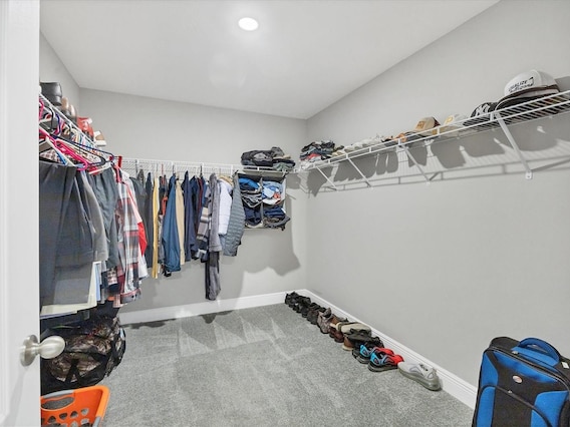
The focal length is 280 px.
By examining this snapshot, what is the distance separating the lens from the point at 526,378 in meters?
1.14

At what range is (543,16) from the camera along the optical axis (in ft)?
4.70

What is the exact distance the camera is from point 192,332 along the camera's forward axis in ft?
9.52

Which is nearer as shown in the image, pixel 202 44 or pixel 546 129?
pixel 546 129

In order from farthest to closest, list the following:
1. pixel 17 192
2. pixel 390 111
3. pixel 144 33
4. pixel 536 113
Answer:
pixel 390 111, pixel 144 33, pixel 536 113, pixel 17 192

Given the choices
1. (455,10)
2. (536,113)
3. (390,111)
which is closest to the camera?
(536,113)

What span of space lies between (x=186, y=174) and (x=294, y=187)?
1453 millimetres

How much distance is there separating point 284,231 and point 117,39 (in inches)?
103

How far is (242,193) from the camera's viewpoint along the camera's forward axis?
129 inches

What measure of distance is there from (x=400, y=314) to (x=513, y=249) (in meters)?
1.05

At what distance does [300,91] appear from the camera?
119 inches

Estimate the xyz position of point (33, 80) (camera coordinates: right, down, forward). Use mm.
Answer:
(-578, -306, 671)

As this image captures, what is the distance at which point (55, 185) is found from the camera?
3.70ft

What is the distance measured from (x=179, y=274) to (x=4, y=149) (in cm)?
299

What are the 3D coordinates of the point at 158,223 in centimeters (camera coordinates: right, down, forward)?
(-125, 9, 284)

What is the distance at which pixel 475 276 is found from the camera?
5.75ft

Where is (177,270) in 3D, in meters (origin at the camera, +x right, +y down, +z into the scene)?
(-1.07, 0.56, 2.84)

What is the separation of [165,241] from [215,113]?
1658 mm

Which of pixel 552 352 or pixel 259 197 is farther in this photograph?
pixel 259 197

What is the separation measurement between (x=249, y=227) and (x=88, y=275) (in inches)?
83.5

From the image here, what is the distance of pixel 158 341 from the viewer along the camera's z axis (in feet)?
8.89

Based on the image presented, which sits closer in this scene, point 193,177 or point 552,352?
point 552,352

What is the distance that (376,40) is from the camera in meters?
2.08
